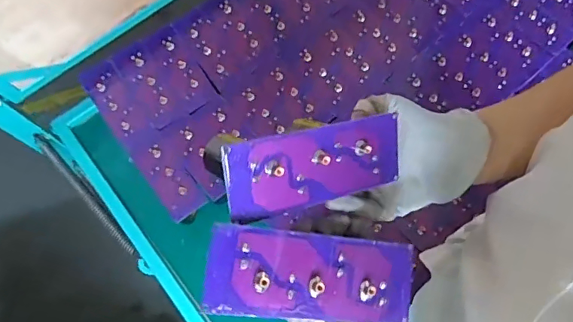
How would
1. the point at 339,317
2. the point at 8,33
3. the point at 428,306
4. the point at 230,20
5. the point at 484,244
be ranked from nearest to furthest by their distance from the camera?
the point at 339,317 → the point at 484,244 → the point at 428,306 → the point at 8,33 → the point at 230,20

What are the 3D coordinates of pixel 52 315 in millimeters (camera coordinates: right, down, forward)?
(-675, 448, 1406)

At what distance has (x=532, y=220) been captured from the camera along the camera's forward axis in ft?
0.893

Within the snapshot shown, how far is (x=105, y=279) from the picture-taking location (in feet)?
4.789

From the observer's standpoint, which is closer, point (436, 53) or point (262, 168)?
point (262, 168)

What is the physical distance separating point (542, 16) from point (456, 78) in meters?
0.180

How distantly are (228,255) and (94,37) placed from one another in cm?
50.9

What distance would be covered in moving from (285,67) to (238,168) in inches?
18.64

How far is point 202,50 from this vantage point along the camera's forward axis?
2.501 ft

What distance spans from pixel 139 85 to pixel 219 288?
1.736ft

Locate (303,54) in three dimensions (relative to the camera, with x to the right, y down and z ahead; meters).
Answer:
(0.028, -0.165, 0.753)

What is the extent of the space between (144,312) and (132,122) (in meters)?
0.909

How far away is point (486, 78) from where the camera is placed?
0.717 metres

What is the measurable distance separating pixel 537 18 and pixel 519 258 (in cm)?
61.3

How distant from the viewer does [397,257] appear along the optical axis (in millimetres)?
321

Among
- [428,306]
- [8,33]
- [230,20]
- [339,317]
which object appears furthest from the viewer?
[230,20]

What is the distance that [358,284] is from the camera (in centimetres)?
30.8

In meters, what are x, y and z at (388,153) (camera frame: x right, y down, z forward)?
(0.076, -0.005, 0.354)

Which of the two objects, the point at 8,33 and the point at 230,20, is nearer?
the point at 8,33

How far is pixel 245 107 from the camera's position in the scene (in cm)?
72.9

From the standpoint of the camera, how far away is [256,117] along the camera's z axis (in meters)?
0.721

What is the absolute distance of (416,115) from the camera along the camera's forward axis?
1.265ft

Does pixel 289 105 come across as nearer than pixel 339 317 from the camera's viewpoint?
No
